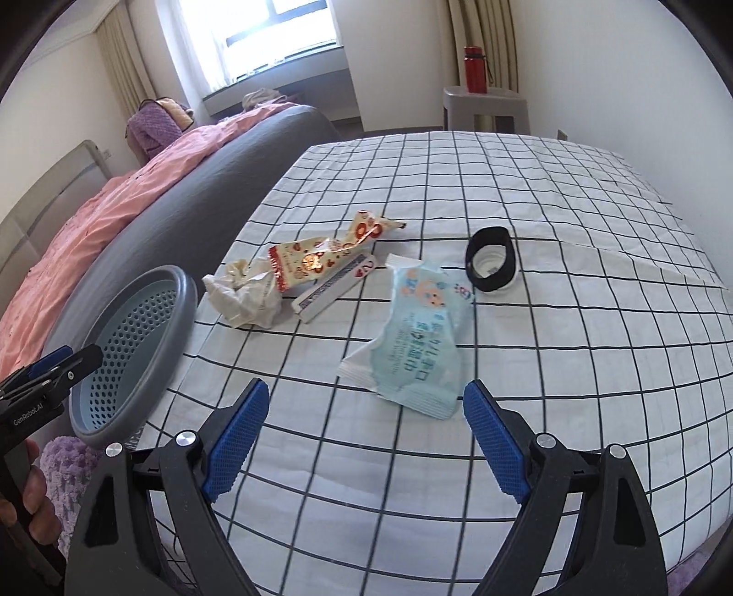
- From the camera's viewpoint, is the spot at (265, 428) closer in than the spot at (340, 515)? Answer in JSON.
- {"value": false}
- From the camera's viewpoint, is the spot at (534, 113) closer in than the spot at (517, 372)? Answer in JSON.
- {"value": false}
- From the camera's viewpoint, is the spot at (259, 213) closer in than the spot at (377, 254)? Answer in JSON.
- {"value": false}
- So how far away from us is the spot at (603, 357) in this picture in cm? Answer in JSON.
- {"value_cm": 15.3}
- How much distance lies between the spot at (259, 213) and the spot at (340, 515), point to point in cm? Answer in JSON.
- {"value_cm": 35.9}
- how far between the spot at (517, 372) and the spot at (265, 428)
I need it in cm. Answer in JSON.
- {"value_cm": 17.8}
